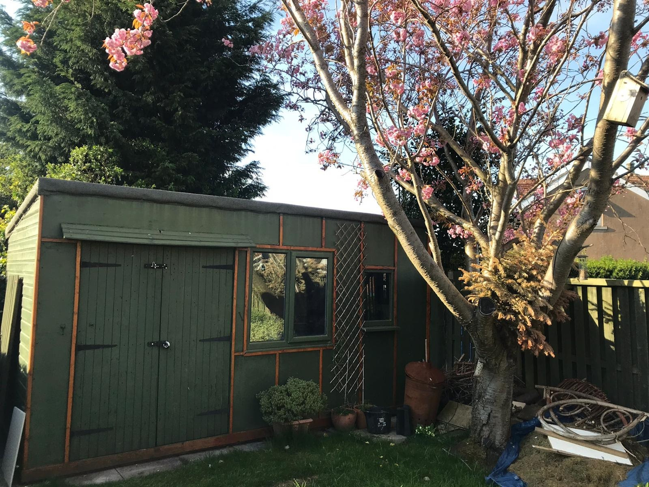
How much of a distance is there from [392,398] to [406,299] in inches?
56.9

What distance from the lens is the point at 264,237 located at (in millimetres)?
5625

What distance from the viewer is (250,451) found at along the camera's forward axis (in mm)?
4949

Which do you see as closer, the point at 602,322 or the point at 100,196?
the point at 100,196

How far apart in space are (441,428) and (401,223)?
318 centimetres

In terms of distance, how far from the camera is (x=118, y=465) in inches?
178

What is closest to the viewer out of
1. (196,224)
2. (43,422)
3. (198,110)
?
(43,422)

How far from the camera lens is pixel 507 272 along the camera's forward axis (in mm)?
4754

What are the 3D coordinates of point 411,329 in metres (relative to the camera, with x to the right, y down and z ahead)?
(1.33, 1.30, 6.96)

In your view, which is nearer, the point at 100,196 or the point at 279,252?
the point at 100,196

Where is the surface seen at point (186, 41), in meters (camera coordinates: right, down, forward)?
(-3.39, -4.98, 11.24)

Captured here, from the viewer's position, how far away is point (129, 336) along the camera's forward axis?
15.3ft

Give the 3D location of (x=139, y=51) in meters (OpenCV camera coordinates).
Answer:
(-1.88, -1.95, 4.65)

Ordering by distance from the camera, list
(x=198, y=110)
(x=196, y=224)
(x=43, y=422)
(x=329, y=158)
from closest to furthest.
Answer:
(x=43, y=422) < (x=196, y=224) < (x=329, y=158) < (x=198, y=110)

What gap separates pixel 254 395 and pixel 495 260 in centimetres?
315

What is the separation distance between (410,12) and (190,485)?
5594mm

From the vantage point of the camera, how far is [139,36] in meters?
4.42

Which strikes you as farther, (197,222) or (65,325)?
(197,222)

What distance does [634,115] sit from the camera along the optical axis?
2.96m

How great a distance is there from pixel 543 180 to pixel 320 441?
3.74 m

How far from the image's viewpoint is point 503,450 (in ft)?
15.9

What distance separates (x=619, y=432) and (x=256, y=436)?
3741mm

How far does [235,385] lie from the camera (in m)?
5.30
